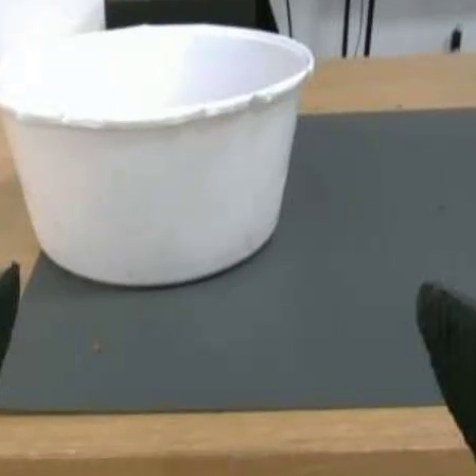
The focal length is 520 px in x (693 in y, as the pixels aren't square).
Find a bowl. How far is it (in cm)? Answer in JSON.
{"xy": [150, 153], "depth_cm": 29.1}
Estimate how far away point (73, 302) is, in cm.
34.4
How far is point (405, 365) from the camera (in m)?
0.29
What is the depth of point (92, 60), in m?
0.46
